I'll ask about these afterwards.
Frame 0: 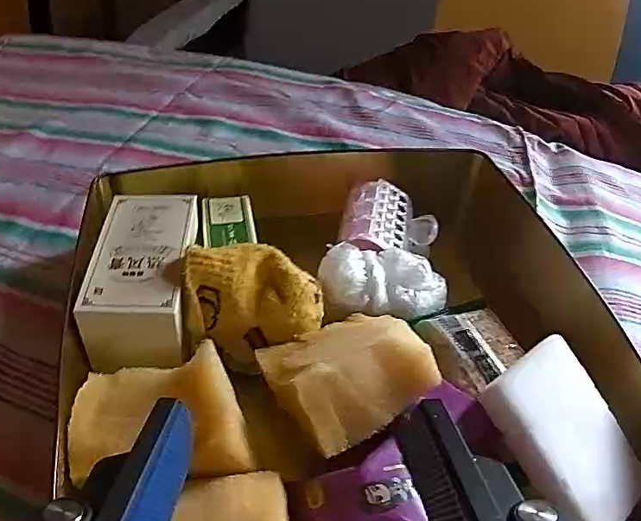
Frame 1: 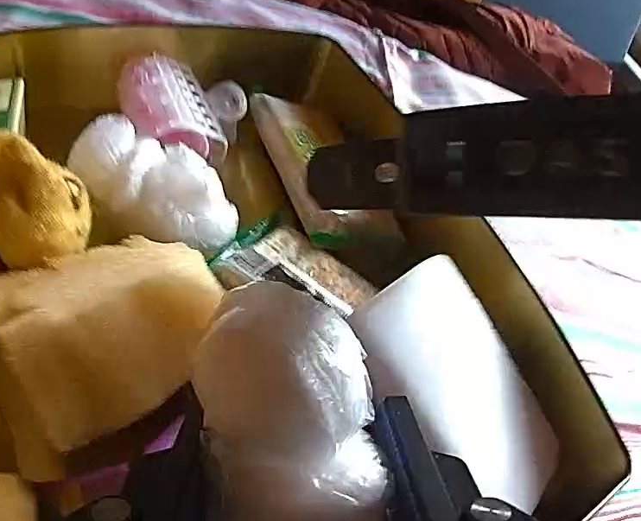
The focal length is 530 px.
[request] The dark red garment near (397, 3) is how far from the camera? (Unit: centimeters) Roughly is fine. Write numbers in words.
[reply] Fifty-eight centimetres.
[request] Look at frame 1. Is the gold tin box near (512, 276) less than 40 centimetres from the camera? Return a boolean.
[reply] True
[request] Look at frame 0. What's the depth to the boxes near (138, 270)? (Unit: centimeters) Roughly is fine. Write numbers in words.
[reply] Twenty-five centimetres.
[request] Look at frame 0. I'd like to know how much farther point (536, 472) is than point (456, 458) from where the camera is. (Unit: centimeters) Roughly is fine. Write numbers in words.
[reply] Eleven centimetres.
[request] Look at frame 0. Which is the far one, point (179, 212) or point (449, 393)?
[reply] Point (179, 212).
